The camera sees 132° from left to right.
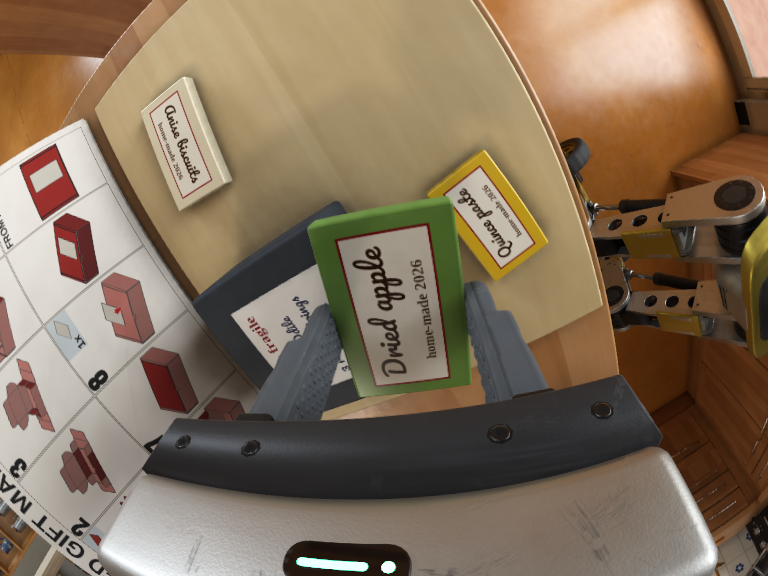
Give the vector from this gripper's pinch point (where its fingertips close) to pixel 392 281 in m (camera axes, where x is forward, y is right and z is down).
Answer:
(-0.018, -0.004, -0.014)

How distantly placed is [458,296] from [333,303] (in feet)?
0.172

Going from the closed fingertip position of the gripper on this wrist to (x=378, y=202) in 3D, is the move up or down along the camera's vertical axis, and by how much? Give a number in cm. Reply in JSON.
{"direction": "up", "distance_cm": 7.4}

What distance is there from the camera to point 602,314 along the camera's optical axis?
27.3 centimetres

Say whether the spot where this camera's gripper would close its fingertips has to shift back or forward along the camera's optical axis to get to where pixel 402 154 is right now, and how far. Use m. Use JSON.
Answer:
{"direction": "forward", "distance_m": 0.070}

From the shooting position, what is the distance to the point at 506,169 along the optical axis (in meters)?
0.219

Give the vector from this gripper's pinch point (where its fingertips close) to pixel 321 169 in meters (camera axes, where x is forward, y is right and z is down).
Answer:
(0.079, -0.054, -0.098)

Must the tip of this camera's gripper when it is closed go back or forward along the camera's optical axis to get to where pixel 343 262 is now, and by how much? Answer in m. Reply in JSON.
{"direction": "back", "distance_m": 0.020}

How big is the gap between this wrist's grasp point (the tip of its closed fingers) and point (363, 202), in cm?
11.6

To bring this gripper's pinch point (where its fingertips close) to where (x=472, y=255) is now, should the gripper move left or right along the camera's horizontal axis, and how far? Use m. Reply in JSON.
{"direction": "right", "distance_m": 0.060}

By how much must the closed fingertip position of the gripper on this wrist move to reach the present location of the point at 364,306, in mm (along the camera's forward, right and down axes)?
(-12, -16, -3)

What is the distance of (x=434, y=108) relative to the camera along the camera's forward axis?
206mm

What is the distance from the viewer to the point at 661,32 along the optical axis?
2.275 ft

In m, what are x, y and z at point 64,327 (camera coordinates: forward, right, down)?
(0.200, -0.288, 0.036)

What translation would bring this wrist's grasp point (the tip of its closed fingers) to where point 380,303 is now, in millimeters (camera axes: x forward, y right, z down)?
(-14, -9, -5)

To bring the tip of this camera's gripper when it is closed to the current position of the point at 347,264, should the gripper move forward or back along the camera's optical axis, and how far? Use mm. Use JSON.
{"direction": "back", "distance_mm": 20}

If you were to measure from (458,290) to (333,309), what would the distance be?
53mm

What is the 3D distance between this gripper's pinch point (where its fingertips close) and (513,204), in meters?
0.127

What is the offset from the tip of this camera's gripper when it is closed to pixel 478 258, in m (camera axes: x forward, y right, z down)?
(0.085, 0.062, -0.033)

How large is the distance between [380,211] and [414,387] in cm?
8.6
